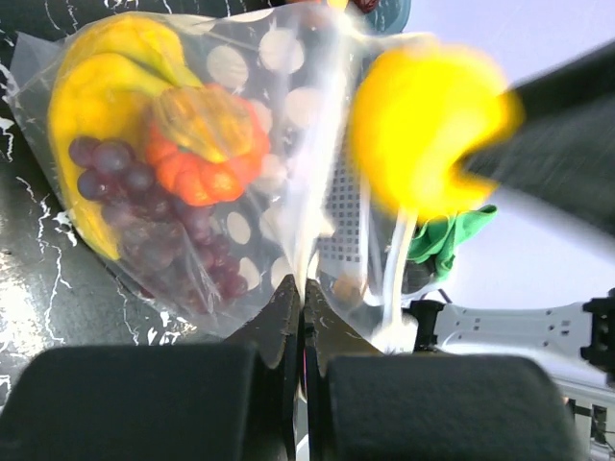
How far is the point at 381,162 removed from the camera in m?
0.151

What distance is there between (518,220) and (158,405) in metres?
0.823

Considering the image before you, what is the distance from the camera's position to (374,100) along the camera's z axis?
0.480 feet

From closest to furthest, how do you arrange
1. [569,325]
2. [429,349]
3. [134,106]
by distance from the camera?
[134,106] < [569,325] < [429,349]

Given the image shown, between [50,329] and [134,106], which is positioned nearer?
[134,106]

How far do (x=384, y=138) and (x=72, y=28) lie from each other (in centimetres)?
26.4

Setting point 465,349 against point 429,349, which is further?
point 429,349

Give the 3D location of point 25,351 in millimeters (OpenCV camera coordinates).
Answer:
(-196, 81, 256)

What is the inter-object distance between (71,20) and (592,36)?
724 millimetres

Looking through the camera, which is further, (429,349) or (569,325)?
(429,349)

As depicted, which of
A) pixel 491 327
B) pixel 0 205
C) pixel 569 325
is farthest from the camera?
pixel 491 327

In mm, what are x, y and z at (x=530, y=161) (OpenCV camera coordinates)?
(80, -26, 134)

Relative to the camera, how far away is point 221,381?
3.2 centimetres

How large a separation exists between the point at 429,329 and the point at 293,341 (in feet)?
1.699

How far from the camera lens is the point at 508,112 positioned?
0.458 feet

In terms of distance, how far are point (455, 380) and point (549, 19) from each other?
2.611 ft

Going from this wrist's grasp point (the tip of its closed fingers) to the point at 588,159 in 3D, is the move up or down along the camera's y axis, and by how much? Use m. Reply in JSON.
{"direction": "up", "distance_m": 0.045}

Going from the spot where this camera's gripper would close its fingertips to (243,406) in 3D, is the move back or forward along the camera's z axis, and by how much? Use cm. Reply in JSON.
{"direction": "back", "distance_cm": 11.6}

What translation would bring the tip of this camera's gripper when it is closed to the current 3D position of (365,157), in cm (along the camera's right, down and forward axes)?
(2.5, -5.1, 0.5)

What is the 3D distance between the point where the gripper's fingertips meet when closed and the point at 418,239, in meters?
0.338

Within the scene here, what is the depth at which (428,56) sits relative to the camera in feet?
0.453

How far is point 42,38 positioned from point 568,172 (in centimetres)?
32.5

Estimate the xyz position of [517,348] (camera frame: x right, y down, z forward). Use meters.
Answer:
(0.261, 0.143, 0.464)

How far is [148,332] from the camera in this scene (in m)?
0.329

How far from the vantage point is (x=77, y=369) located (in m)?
0.033

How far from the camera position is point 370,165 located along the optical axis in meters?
0.154

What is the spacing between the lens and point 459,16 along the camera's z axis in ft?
2.266
